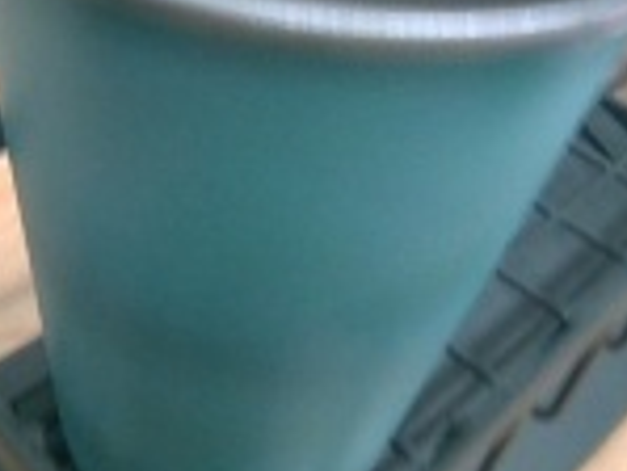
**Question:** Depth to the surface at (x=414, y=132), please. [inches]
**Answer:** 3.3 inches.

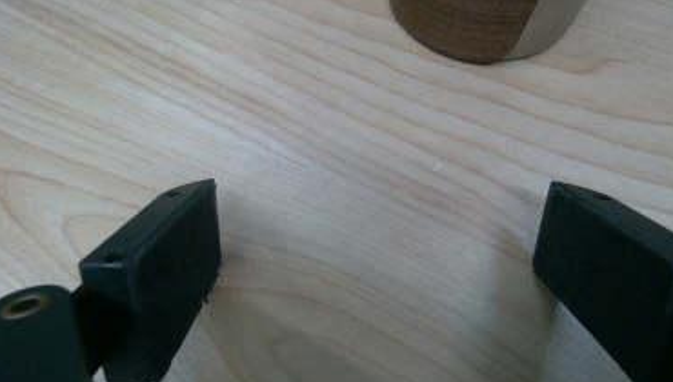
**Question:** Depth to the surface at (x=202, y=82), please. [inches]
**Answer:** 5.1 inches.

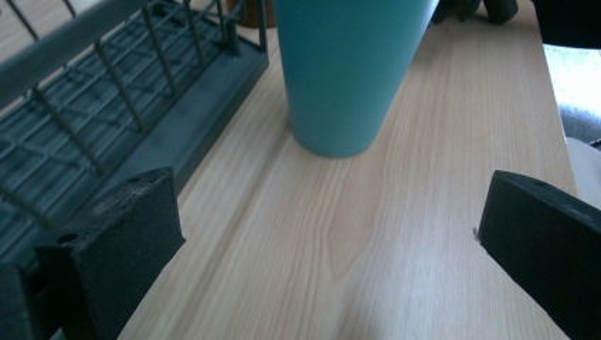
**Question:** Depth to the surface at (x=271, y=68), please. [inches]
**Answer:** 9.9 inches.

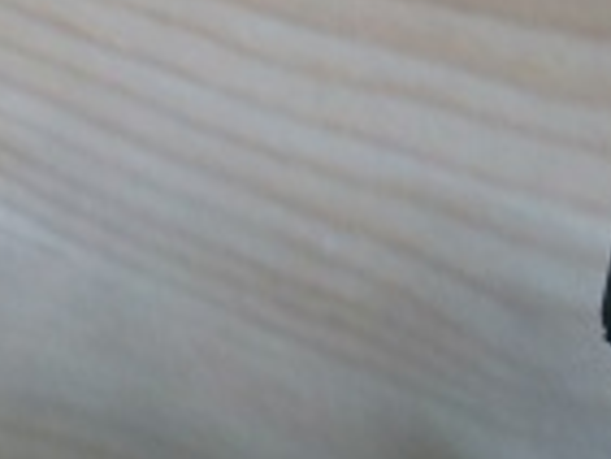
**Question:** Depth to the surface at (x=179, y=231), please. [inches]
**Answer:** 5.4 inches.

